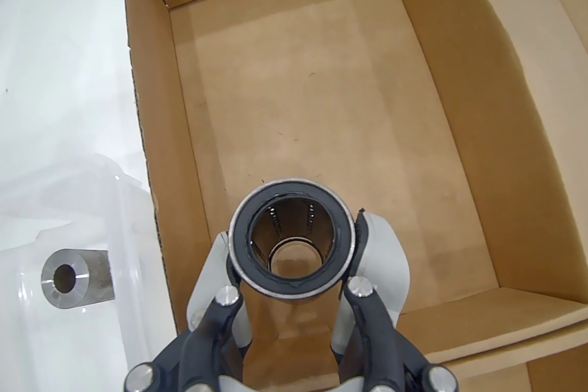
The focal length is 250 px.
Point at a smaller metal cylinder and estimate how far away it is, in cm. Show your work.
Pixel: (75, 277)
Opposite edges: (71, 248), (80, 306)
Apparent size = √((80 - 71)² + (306 - 248)²) = 59 px
Real size ≈ 3.7 cm
Distance = focal length · real size / apparent size = 250 · 3.7 / 59 = 15.7 cm
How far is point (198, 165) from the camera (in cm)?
20.0
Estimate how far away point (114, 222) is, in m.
0.104
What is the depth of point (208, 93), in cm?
20.6
